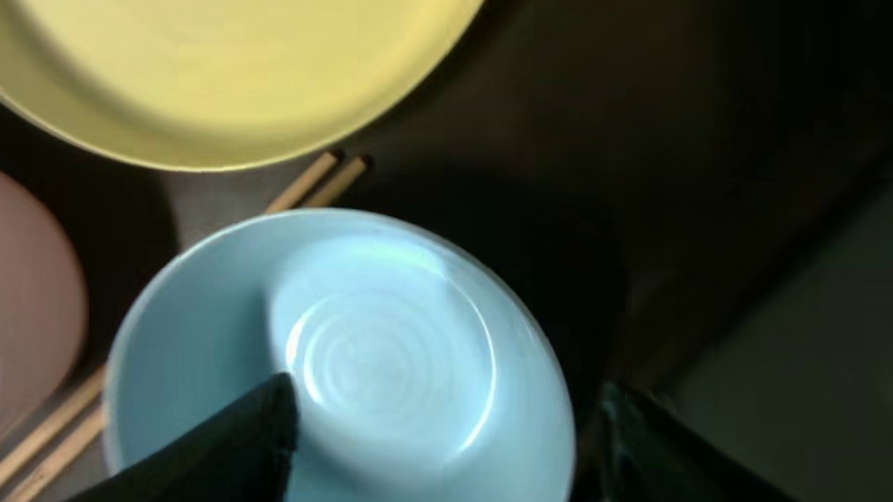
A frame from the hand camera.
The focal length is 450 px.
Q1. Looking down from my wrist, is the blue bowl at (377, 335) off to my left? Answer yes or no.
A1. yes

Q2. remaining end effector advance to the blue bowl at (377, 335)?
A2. 5.3 centimeters more.

